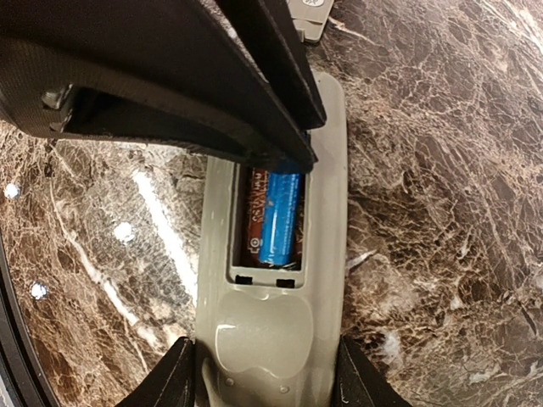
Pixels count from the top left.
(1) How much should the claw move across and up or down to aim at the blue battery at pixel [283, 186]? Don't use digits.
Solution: Zero inches right, two inches up.
